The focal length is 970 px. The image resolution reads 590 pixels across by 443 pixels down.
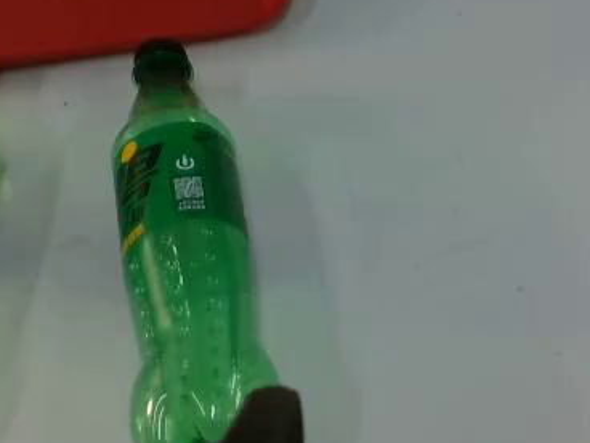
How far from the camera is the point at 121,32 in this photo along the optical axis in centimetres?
58.5

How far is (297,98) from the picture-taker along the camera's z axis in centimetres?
54.8

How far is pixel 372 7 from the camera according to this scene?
0.591 meters

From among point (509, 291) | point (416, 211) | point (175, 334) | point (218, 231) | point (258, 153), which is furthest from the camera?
point (258, 153)

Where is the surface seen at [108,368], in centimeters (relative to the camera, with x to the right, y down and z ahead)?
(-8.5, 6.7, 45.5)

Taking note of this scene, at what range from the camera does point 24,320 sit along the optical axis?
47.5cm

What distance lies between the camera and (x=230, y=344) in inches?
15.80

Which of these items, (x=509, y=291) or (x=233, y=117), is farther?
(x=233, y=117)

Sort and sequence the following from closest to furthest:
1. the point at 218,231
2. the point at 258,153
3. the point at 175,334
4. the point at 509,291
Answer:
the point at 175,334 < the point at 218,231 < the point at 509,291 < the point at 258,153

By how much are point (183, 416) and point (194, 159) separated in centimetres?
12.2

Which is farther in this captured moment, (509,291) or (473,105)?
(473,105)

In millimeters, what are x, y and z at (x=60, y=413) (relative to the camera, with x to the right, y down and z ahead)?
(-103, 84, 444)

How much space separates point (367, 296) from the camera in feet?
1.525

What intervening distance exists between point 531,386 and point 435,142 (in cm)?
14.9

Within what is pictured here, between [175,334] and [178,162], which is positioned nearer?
[175,334]

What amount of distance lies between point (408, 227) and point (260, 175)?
8.5 centimetres

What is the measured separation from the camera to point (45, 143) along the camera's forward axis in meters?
0.543

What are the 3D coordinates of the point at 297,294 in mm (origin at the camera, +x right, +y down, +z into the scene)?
(1, 35, 469)

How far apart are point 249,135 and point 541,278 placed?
176 mm

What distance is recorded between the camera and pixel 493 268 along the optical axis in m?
0.468

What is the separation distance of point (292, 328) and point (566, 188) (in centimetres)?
15.9

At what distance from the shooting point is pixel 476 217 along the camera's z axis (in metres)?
0.487

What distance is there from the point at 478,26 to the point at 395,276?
0.185 m
